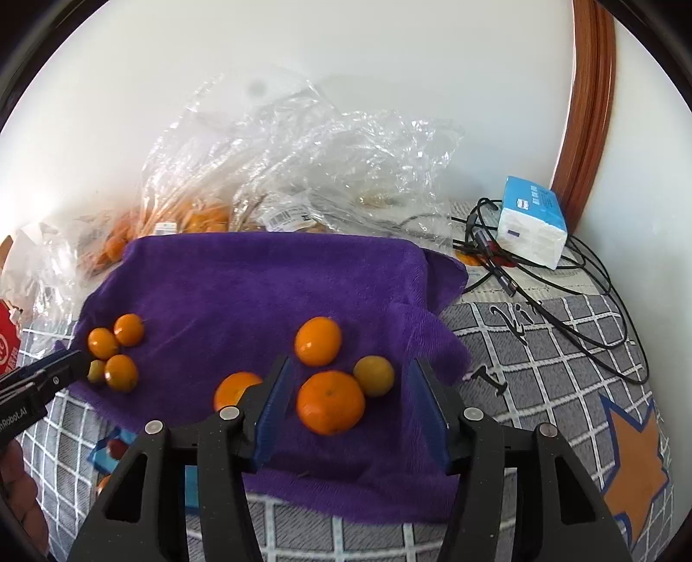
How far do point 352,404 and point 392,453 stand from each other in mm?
43

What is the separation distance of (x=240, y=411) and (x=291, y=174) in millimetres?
282

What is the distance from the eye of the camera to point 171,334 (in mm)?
205

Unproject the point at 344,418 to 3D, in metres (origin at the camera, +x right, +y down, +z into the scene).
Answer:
(-0.004, 0.071, 0.142)

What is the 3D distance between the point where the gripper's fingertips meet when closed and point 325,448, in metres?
0.066

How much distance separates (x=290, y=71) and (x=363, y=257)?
0.267 metres

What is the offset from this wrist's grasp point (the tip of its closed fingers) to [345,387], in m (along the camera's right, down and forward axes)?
(-0.005, 0.018, 0.022)

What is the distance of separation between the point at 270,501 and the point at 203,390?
97 mm

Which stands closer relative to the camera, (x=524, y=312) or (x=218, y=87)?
(x=524, y=312)

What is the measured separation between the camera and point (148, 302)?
0.231 metres

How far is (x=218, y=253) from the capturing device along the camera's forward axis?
0.840 feet

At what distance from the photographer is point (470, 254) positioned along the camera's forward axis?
288mm

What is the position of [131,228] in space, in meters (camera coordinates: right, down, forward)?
(-0.349, -0.106, 0.306)

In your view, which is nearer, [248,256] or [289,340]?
[289,340]

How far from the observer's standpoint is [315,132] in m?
0.266

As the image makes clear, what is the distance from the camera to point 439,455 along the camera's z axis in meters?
0.067

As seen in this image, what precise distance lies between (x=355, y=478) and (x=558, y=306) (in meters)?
0.257

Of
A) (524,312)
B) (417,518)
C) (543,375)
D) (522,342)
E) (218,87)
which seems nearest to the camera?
(417,518)

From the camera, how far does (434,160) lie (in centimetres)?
27.1

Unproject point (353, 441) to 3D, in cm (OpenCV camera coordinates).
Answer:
(0.1, 9.3, 15.1)

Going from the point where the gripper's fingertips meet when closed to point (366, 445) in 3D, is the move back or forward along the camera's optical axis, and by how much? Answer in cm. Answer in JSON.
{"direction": "forward", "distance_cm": 1.9}

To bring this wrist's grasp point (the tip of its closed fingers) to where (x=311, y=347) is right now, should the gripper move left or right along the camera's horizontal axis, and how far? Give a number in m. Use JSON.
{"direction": "left", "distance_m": 0.028}

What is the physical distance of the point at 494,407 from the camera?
15.7 cm

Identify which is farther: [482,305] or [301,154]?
[301,154]

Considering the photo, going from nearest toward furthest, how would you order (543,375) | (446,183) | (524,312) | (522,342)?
(543,375) < (522,342) < (524,312) < (446,183)

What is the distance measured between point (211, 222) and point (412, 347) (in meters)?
0.276

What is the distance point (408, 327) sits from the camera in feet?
0.593
